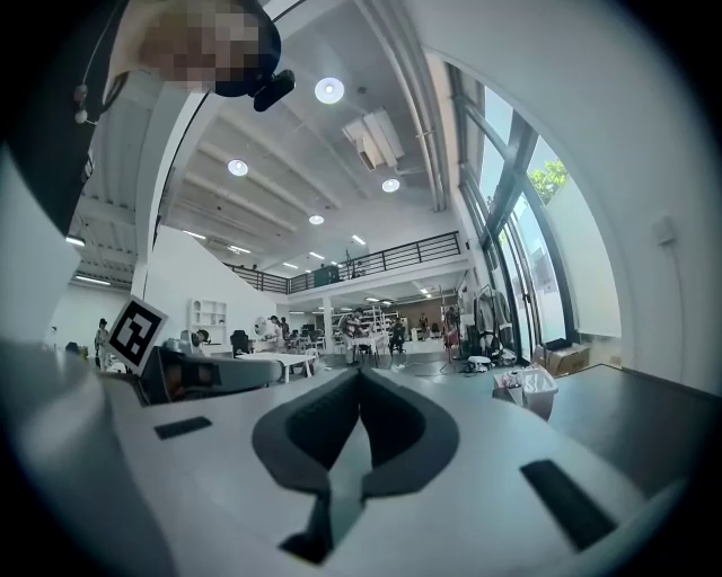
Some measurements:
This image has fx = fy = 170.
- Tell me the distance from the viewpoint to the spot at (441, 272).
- 489.8 cm
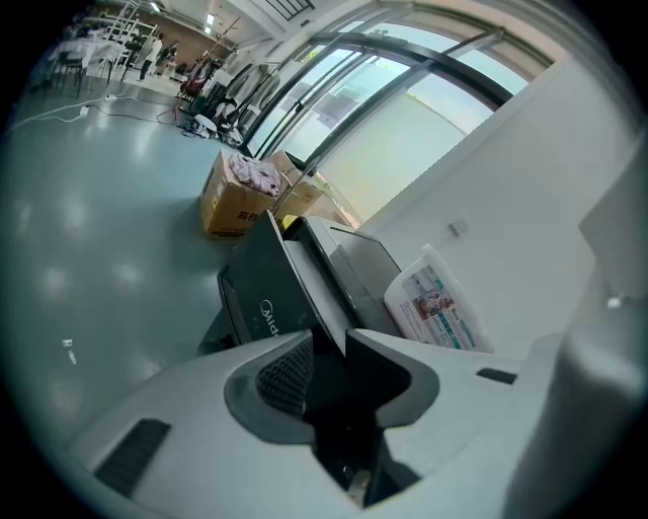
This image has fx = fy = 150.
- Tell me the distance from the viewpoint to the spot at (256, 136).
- 193.6 cm
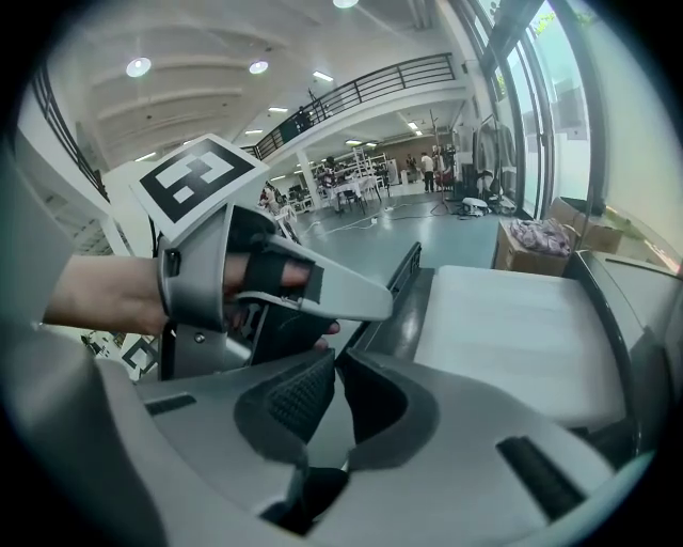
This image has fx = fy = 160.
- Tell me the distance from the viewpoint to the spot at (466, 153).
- 249.7 cm
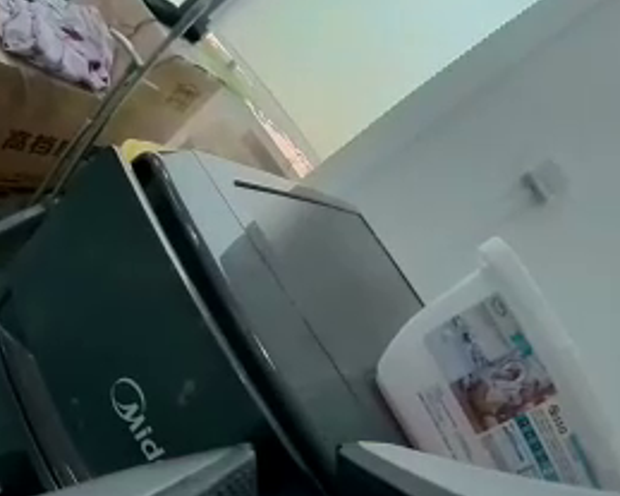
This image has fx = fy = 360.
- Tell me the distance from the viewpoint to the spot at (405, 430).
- 17.2 cm
